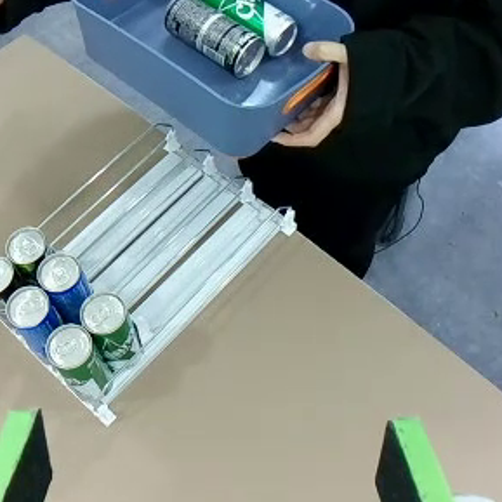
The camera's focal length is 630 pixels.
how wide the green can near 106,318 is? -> 4.8 centimetres
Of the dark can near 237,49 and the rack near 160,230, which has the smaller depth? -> The dark can
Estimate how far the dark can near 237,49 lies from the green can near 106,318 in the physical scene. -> 32.4 centimetres
